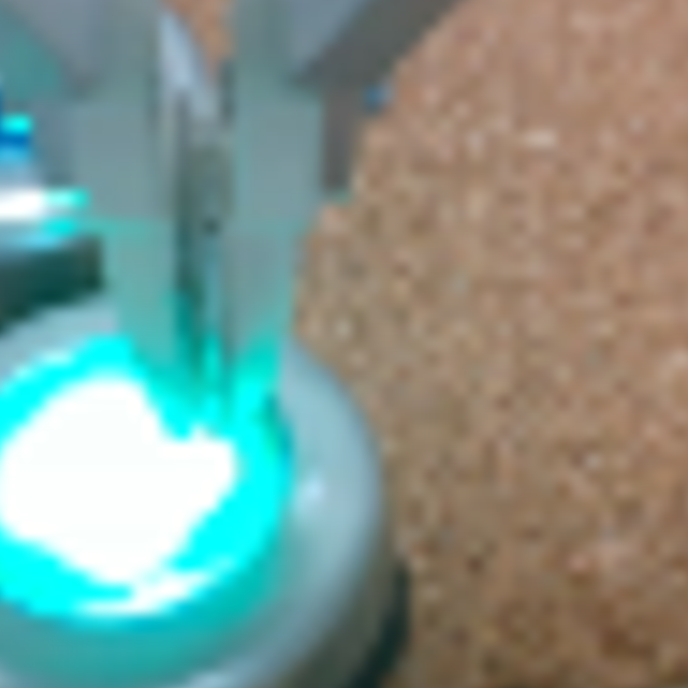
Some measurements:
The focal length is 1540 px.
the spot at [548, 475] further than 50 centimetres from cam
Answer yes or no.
No.
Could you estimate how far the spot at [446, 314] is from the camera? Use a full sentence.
The distance between the camera and the spot at [446, 314] comes out to 25.3 centimetres.
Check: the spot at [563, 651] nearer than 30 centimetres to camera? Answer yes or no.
Yes.
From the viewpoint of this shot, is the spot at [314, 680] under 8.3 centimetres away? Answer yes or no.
No.
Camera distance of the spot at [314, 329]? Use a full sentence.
From where the picture was taken, the spot at [314, 329] is about 25.2 centimetres away.
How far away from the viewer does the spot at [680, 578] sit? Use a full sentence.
The depth at the spot at [680, 578] is 21.9 centimetres.
